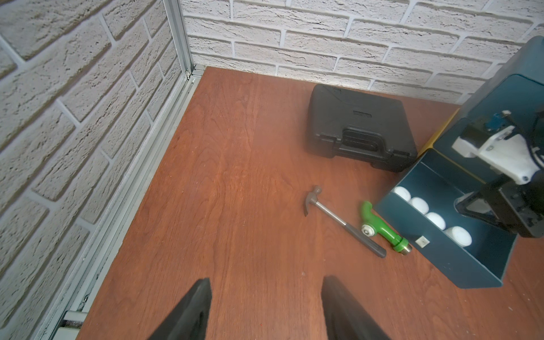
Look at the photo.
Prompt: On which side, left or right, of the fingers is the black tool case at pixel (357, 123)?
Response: Right

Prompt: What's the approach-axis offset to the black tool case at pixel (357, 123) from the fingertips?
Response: Approx. 37.1 centimetres

